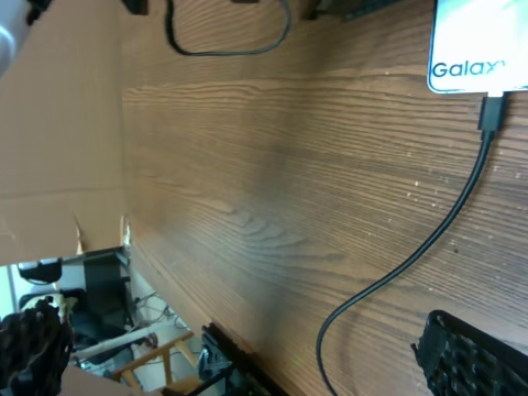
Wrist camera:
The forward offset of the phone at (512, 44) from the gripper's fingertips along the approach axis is 0.146 metres.
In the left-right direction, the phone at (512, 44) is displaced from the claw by 0.146 metres right.
